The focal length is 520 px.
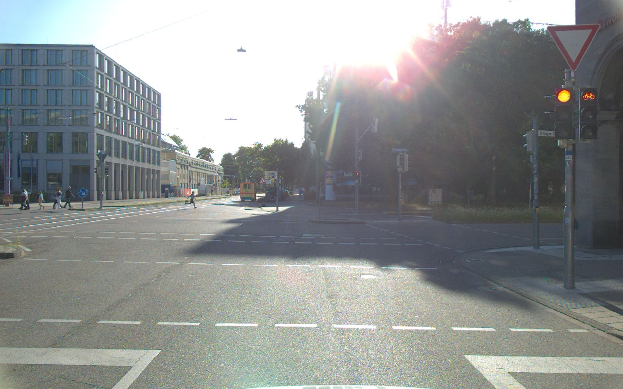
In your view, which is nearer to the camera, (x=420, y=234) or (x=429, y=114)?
(x=420, y=234)

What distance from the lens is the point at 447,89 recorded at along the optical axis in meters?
41.7

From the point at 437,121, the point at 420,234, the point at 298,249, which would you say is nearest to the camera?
the point at 298,249

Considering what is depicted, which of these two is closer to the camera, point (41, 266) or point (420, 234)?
point (41, 266)

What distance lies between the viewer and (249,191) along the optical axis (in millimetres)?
75213

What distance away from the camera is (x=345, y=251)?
553 inches

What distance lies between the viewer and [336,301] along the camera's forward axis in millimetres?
7729

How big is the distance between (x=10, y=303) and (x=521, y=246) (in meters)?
12.9

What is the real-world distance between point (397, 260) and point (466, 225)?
37.7 feet

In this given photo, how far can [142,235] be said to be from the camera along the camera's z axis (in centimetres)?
1744

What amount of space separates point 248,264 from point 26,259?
15.4 feet

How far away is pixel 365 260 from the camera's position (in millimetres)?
12457

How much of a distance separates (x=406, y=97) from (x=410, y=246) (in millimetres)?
29420

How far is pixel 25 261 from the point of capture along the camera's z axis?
36.0 feet

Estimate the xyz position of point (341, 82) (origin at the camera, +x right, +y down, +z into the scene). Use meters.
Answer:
(2.39, -9.94, 50.01)

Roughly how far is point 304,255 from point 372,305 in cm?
573

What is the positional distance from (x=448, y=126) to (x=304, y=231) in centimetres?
2530

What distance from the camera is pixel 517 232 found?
19.7 m

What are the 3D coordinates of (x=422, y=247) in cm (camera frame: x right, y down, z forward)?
(312, 158, 1534)

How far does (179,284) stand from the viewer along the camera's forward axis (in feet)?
28.9

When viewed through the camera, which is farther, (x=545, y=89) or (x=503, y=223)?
(x=545, y=89)

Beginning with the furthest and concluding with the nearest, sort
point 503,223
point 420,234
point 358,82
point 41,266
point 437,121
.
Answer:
1. point 358,82
2. point 437,121
3. point 503,223
4. point 420,234
5. point 41,266

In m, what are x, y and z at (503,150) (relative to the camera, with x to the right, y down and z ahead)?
(15.29, -3.22, 42.81)
